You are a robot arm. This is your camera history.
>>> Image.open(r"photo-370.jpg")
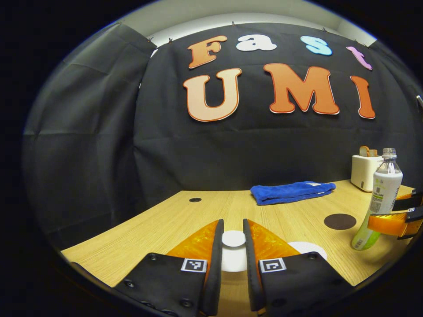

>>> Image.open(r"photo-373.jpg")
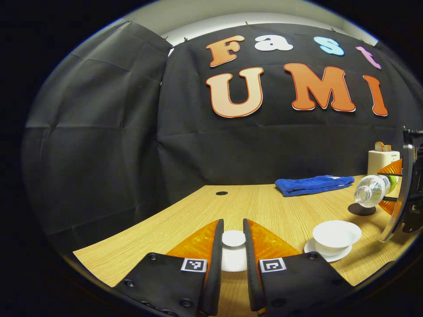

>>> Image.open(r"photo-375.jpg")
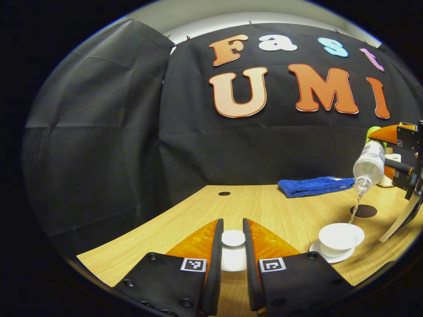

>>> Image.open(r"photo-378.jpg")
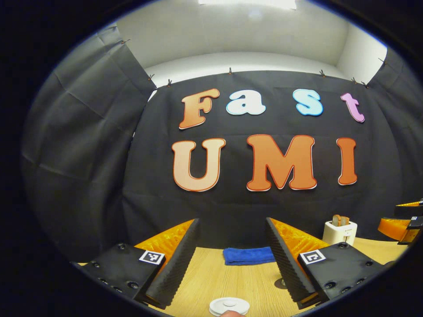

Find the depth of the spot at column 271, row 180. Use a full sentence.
The spot at column 271, row 180 appears at a camera distance of 627 millimetres.
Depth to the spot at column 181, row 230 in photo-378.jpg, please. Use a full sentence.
The spot at column 181, row 230 in photo-378.jpg sits 123 millimetres from the camera.
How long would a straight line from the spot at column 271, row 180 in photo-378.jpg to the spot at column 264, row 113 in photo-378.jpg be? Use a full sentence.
The spot at column 264, row 113 in photo-378.jpg lies at a distance from the spot at column 271, row 180 in photo-378.jpg of about 429 millimetres.
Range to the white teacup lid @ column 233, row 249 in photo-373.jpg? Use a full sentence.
The white teacup lid @ column 233, row 249 in photo-373.jpg lies at roughly 88 millimetres from the camera.
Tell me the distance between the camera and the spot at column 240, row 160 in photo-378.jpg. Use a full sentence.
Seen from the camera, the spot at column 240, row 160 in photo-378.jpg lies at a depth of 690 millimetres.
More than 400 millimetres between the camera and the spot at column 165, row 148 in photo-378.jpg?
Yep.
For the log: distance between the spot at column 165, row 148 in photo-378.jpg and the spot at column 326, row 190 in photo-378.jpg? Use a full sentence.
A string stretched from the spot at column 165, row 148 in photo-378.jpg to the spot at column 326, row 190 in photo-378.jpg would measure 944 millimetres.
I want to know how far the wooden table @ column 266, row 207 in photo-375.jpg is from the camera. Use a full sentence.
Along the camera's viewing axis, the wooden table @ column 266, row 207 in photo-375.jpg is 429 millimetres out.
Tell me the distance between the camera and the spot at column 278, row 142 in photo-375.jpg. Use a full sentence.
The camera sees the spot at column 278, row 142 in photo-375.jpg at a depth of 606 millimetres.
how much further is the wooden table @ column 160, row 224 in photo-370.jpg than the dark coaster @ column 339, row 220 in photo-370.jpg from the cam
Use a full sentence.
The wooden table @ column 160, row 224 in photo-370.jpg sits deeper in the scene than the dark coaster @ column 339, row 220 in photo-370.jpg, by 150 millimetres.
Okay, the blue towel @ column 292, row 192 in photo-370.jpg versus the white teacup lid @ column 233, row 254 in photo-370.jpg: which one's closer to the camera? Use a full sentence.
Looking at the blue towel @ column 292, row 192 in photo-370.jpg and the white teacup lid @ column 233, row 254 in photo-370.jpg, the camera sits closer to the white teacup lid.
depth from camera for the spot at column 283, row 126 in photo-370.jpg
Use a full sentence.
The distance from the camera to the spot at column 283, row 126 in photo-370.jpg is 557 millimetres.
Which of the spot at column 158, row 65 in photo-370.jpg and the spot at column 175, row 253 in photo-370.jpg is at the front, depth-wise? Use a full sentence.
Depth-wise, of the spot at column 158, row 65 in photo-370.jpg and the spot at column 175, row 253 in photo-370.jpg, the nearer is the spot at column 175, row 253 in photo-370.jpg.
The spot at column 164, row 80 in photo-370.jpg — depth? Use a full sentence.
The photo places the spot at column 164, row 80 in photo-370.jpg at a depth of 698 millimetres.
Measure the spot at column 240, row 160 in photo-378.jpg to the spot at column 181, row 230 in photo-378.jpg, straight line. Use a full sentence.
A string stretched from the spot at column 240, row 160 in photo-378.jpg to the spot at column 181, row 230 in photo-378.jpg would measure 597 millimetres.
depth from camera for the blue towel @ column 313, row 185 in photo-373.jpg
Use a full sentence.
The depth of the blue towel @ column 313, row 185 in photo-373.jpg is 458 millimetres.
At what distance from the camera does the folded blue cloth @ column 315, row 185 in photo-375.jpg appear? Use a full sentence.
The distance from the camera to the folded blue cloth @ column 315, row 185 in photo-375.jpg is 461 millimetres.
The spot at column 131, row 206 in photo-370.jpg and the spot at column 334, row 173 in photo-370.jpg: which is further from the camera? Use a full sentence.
When the spot at column 131, row 206 in photo-370.jpg and the spot at column 334, row 173 in photo-370.jpg are compared by camera distance, the farther is the spot at column 131, row 206 in photo-370.jpg.
